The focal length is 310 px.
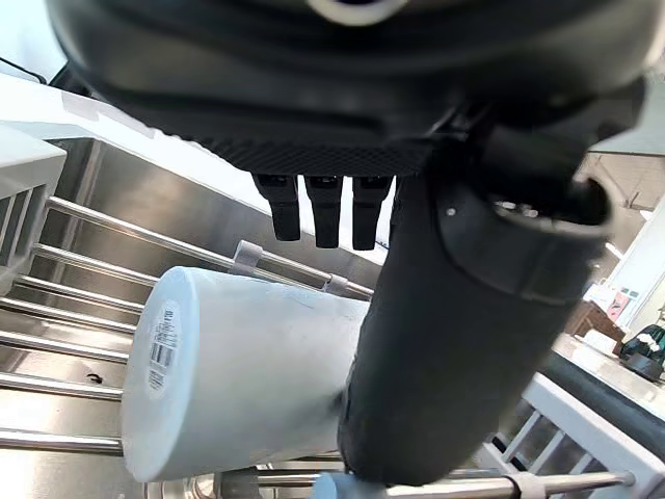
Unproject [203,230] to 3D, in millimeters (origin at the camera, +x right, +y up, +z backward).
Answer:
(-164, 38, -349)

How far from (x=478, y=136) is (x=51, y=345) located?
27.6cm

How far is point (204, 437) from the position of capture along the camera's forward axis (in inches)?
3.39

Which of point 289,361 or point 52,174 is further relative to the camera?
point 52,174

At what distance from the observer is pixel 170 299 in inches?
4.09

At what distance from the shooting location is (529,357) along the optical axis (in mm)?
58

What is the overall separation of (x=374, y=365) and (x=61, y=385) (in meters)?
0.210

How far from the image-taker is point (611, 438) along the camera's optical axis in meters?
0.206

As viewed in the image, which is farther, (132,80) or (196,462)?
(196,462)

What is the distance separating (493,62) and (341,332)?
92 millimetres

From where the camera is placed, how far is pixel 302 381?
3.98 inches

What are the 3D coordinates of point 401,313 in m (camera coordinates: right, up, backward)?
(0.010, -0.010, -0.061)

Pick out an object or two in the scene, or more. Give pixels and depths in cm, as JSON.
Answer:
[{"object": "smooth white cylindrical cup", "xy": [230, 364], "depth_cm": 8.9}]

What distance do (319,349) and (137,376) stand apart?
6.7 cm

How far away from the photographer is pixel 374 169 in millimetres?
69

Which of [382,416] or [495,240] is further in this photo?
[382,416]

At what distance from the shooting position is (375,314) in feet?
0.225

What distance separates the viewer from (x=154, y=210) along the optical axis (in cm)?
32.5
